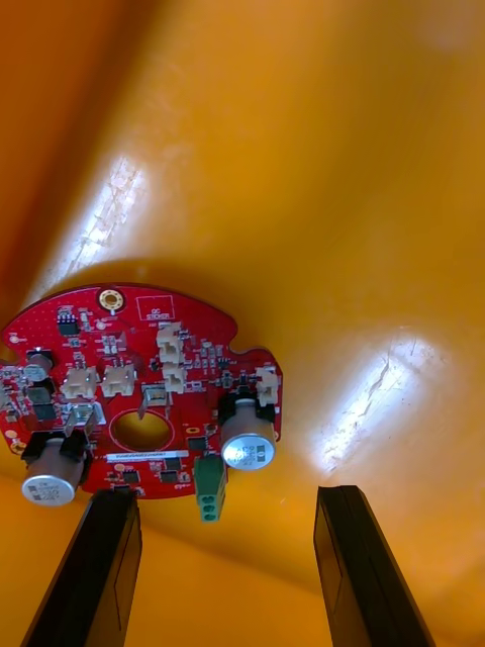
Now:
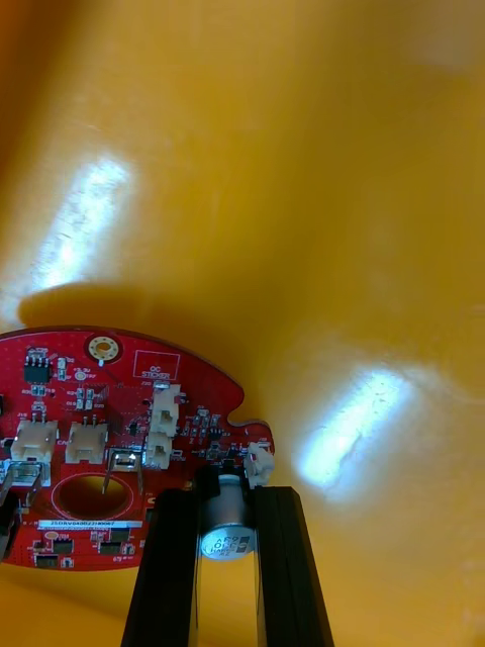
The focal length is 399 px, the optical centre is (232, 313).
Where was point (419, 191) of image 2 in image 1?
[438, 147]
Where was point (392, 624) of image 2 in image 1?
[413, 544]
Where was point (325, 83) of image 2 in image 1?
[361, 56]
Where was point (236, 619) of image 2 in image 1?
[276, 540]
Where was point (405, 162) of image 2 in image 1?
[426, 122]
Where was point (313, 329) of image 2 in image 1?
[348, 268]
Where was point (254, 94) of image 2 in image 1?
[302, 67]
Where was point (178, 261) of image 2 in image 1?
[236, 210]
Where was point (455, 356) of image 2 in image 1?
[469, 292]
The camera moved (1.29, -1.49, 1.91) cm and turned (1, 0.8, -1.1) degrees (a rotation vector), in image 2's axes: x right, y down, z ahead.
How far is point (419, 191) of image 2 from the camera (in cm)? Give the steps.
Same point in image 1: (438, 147)
Lens distortion: small
Corrected for the turn = (438, 147) rotated by (-1, -0.8, 1.1) degrees = (433, 160)
Disparity in y = 160 - 191 = -31 px
Pixels from centre = 160 - 313 = -153 px
Depth = (focal length * move down - pixels from centre * move ahead) / disparity = (399 * (-1.49) - (-153) * 1.91) / (-31) = (-594.51 - (-292.23)) / (-31) = -302.28 / (-31) = 9.8 cm
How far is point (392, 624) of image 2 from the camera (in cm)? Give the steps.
Same point in image 1: (413, 544)
Lens distortion: small
Corrected for the turn = (413, 544) rotated by (-1, -0.8, 1.1) degrees = (404, 555)
Disparity in y = 555 - 624 = -69 px
Pixels from centre = 555 - 313 = 242 px
Depth = (focal length * move down - pixels from centre * move ahead) / disparity = (399 * (-1.49) - 242 * 1.91) / (-69) = (-594.51 - 462.22) / (-69) = -1056.73 / (-69) = 15.3 cm
